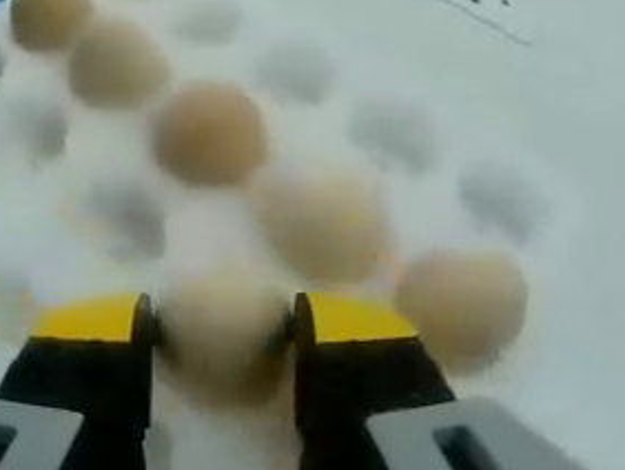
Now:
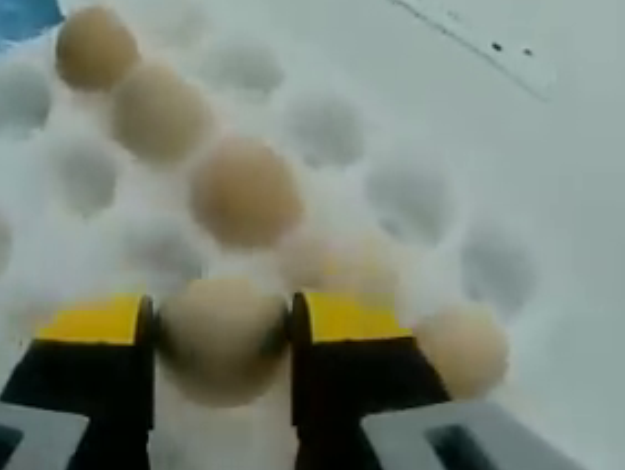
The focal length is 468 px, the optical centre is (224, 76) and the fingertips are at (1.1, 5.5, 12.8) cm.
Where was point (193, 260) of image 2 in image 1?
[158, 206]
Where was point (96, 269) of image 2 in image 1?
[51, 222]
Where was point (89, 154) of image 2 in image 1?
[42, 107]
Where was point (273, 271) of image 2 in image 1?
[246, 213]
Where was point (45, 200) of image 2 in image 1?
out of view
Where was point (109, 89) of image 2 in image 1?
[64, 46]
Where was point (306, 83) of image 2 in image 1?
[277, 34]
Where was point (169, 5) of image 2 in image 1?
out of view
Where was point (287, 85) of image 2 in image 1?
[255, 35]
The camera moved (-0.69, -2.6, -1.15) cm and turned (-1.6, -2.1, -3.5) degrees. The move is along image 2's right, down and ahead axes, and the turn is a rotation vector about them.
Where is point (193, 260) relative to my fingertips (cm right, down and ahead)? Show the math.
In image 1: (158, 206)
Lens distortion: too large to triangulate
Estimated depth: about 14.4 cm
Right of the camera: about -1.0 cm
Down from the camera: about 6.0 cm
Offset = (right, down, depth) - fingertips = (-1.0, 6.0, 14.4) - (1.1, 5.5, 12.8) = (-2.1, 0.5, 1.6) cm
Between the fingers? no
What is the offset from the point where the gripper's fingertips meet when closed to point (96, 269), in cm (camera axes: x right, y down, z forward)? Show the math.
In image 1: (51, 222)
Lens distortion: too large to triangulate
Estimated depth: about 13.9 cm
Right of the camera: about -4.2 cm
Down from the camera: about 6.3 cm
Offset = (right, down, depth) - fingertips = (-4.2, 6.3, 13.9) - (1.1, 5.5, 12.8) = (-5.3, 0.8, 1.1) cm
Between the fingers? no
